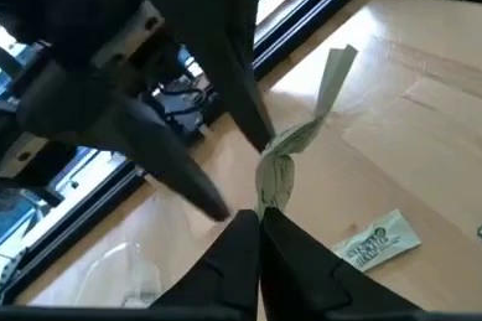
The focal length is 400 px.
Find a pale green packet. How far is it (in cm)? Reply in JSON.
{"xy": [387, 238], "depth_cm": 29.1}
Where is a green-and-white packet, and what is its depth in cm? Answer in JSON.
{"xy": [274, 179], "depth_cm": 11.3}
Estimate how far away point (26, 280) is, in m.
0.65
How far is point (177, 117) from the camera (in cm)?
60.1
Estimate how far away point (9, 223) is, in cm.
299.3
